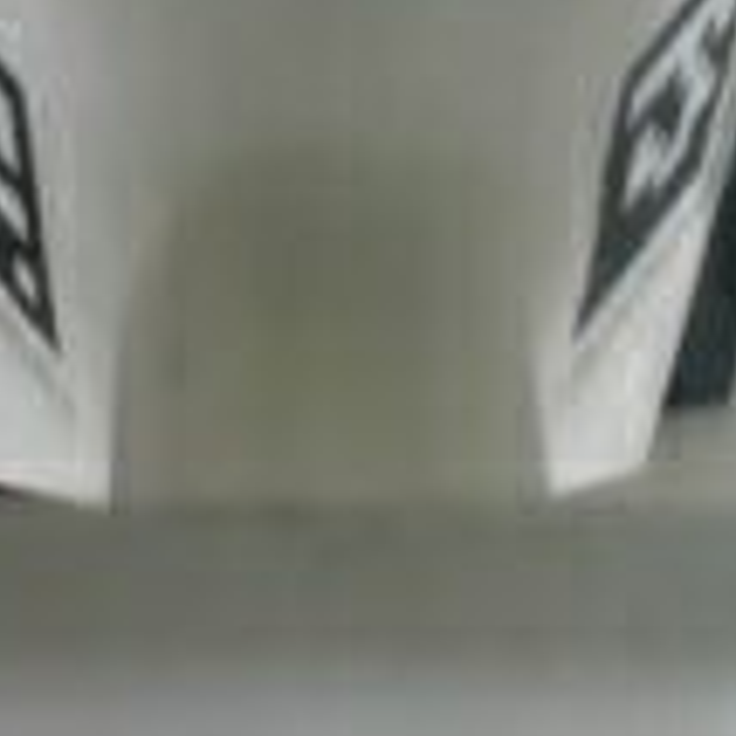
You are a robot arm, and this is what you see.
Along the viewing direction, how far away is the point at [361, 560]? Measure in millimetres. 56
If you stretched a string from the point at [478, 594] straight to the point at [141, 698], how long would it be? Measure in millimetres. 17
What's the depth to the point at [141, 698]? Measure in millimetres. 54
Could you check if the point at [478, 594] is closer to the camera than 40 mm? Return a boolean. false
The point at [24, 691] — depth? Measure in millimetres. 53
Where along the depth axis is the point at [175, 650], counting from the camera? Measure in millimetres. 54
